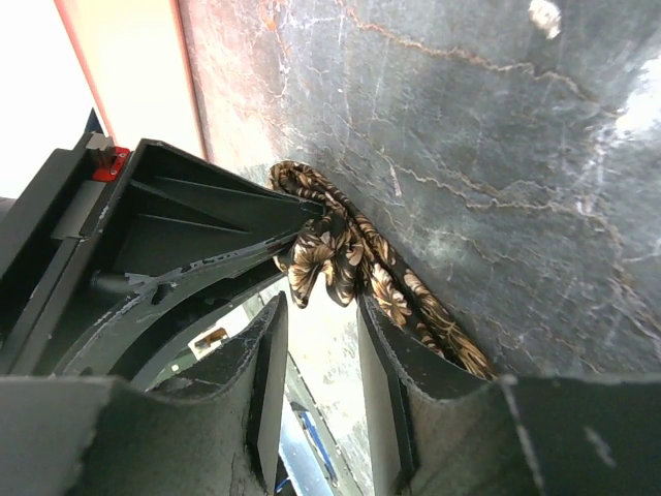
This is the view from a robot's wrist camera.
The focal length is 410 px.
Camera-to-pixel (341, 222) range?
Answer: 16.5 centimeters
For this image, determine the depth of pixel (30, 340).
Answer: 10.3 centimeters
Looking at this photo, what's the depth of pixel (237, 180)?
Answer: 16.7 centimeters
